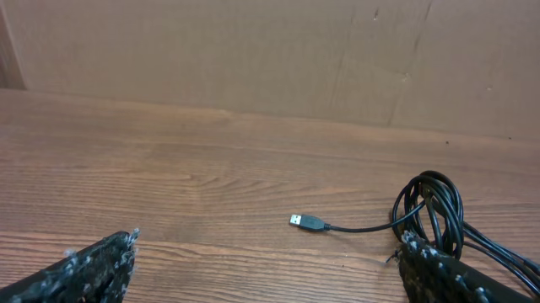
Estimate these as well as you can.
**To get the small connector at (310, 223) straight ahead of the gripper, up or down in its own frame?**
down

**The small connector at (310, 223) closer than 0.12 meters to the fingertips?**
no

